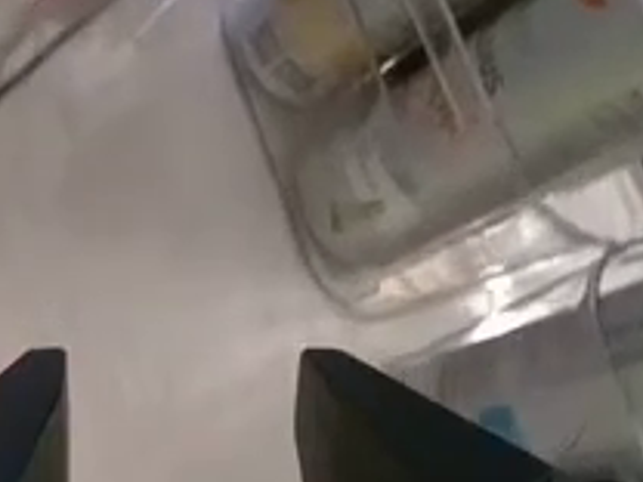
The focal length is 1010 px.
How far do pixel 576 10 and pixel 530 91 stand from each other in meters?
0.027

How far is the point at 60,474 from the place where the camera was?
0.290 feet

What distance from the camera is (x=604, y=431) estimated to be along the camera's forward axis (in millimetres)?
333

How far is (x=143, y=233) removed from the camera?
1.165 ft

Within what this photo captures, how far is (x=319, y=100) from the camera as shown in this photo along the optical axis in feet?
1.307

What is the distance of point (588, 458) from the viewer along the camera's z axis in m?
0.338

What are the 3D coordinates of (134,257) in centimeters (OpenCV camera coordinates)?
(-6.6, 0.6, 34.8)

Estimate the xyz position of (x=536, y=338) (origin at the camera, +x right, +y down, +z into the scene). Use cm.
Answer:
(6.7, 3.2, 35.0)

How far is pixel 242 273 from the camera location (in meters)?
0.378

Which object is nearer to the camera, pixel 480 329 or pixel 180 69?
pixel 180 69

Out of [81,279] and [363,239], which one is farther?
[363,239]

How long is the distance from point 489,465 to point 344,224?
306mm

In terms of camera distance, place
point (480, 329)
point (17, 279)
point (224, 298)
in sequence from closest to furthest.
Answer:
point (17, 279) < point (224, 298) < point (480, 329)

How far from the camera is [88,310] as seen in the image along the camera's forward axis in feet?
1.074

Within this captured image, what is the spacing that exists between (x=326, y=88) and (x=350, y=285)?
0.078m

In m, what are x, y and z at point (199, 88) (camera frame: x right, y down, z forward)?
(-0.050, -0.061, 0.399)

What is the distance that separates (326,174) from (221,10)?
93 mm

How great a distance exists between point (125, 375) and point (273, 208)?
0.336ft

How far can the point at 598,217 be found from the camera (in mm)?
540

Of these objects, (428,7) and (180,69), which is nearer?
(428,7)

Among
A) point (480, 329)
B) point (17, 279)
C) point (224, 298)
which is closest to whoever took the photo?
point (17, 279)

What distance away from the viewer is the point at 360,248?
1.276 ft

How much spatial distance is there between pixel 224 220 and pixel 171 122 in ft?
0.143
